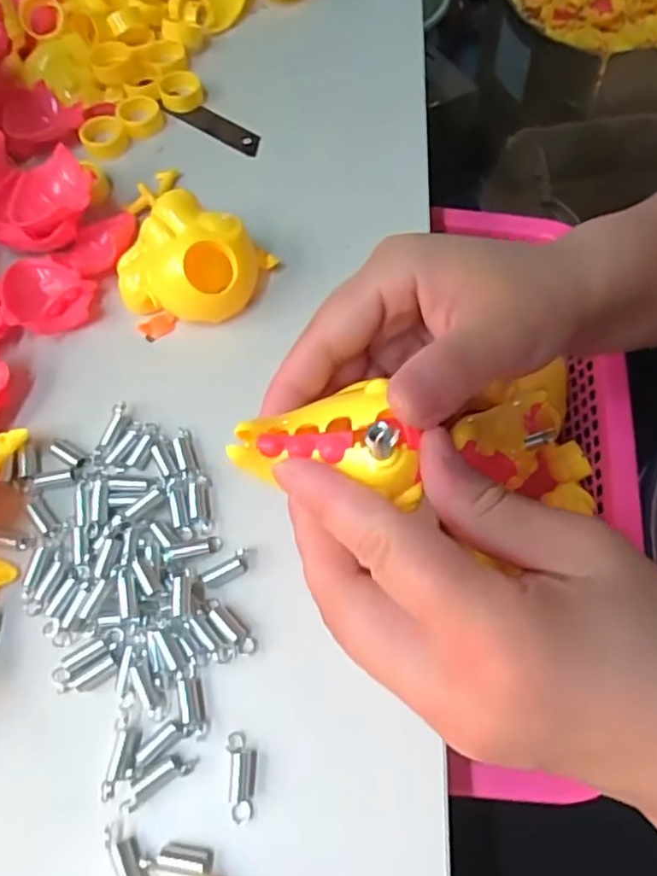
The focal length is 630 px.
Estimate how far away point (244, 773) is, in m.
0.217
